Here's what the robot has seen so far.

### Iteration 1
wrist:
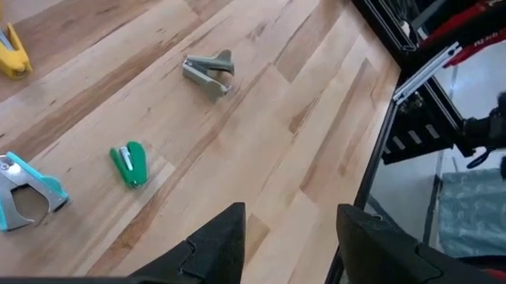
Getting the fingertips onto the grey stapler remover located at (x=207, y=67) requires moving 74 millimetres left, 48 millimetres up and 252 millimetres forward.
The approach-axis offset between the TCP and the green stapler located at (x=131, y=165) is 148 millimetres.

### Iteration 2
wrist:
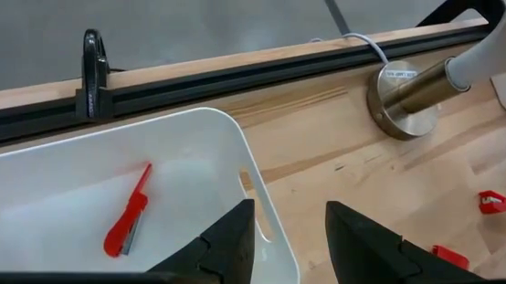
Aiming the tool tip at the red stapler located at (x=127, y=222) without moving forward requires 111 millimetres left and 57 millimetres down.
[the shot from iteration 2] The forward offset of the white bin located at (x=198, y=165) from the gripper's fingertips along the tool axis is 152 millimetres.
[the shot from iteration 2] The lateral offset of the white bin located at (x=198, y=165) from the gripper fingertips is 69 millimetres left.
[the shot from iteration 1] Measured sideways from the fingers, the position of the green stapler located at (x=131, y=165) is 128 millimetres left.
